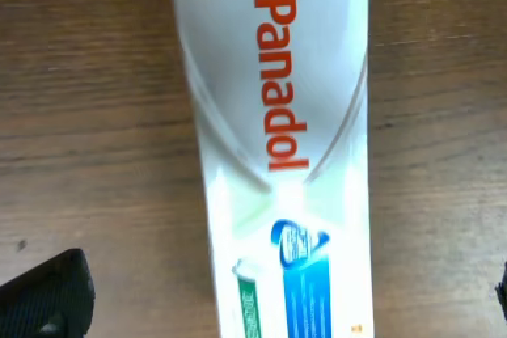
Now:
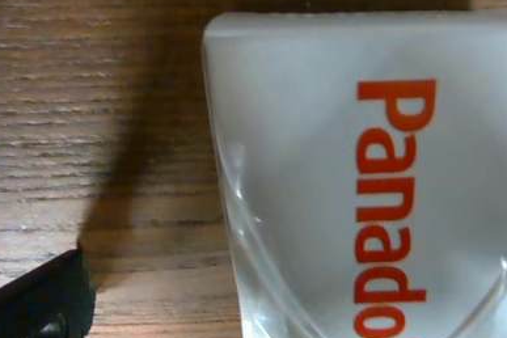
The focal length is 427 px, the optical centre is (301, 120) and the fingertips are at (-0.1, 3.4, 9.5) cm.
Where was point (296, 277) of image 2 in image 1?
[230, 118]
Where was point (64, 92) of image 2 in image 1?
[85, 33]
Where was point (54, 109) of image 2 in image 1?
[77, 45]
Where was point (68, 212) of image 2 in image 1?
[86, 119]
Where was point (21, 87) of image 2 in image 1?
[58, 31]
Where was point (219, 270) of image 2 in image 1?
[186, 159]
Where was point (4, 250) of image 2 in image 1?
[40, 149]
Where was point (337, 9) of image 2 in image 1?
out of view
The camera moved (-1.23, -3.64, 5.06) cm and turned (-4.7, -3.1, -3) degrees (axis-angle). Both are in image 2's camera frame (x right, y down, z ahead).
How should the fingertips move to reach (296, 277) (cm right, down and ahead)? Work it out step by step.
Match in image 1: (230, 118)
Lens distortion: small
Corrected for the turn = (230, 118) rotated by (4.7, 3.1, 3) degrees = (254, 80)
Shift in y = 80 − 277 = -197 px
Pixels from centre = 80 − 120 = -40 px
Depth = (focal length × move down − pixels from centre × move ahead) ÷ shift = (427 × (-3.64) − (-40) × 5.06) ÷ (-197) = (-1554.28 − (-202.4)) ÷ (-197) = -1351.88 ÷ (-197) = 6.9 cm
Right of the camera = (x − centre x) × depth ÷ focal length = (296 − 301) × 6.9 ÷ 427 = -0.1 cm
Down from the camera = (y − centre y) × depth ÷ focal length = (277 − 120) × 6.9 ÷ 427 = 2.5 cm
From the fingertips = (right, down, depth) − fingertips = (-0.1, 2.5, 6.9) − (-0.1, 3.4, 9.5) = (0.0, -0.9, -2.6) cm
If I closed now, would that point be between the fingertips? no
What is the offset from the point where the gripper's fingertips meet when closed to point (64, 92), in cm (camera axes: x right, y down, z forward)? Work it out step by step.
Match in image 1: (85, 33)
Lens distortion: small
Corrected for the turn = (85, 33) rotated by (4.7, 3.1, 3) degrees = (115, -12)
Shift in y = -12 − 92 = -104 px
Pixels from centre = -12 − 120 = -132 px
Depth = (focal length × move down − pixels from centre × move ahead) ÷ shift = (427 × (-3.64) − (-132) × 5.06) ÷ (-104) = (-1554.28 − (-667.92)) ÷ (-104) = -886.36 ÷ (-104) = 8.5 cm
Right of the camera = (x − centre x) × depth ÷ focal length = (64 − 301) × 8.5 ÷ 427 = -4.7 cm
Down from the camera = (y − centre y) × depth ÷ focal length = (92 − 120) × 8.5 ÷ 427 = -0.6 cm
From the fingertips = (right, down, depth) − fingertips = (-4.7, -0.6, 8.5) − (-0.1, 3.4, 9.5) = (-4.6, -4.0, -1.0) cm
If I closed now, would that point be between the fingertips? no
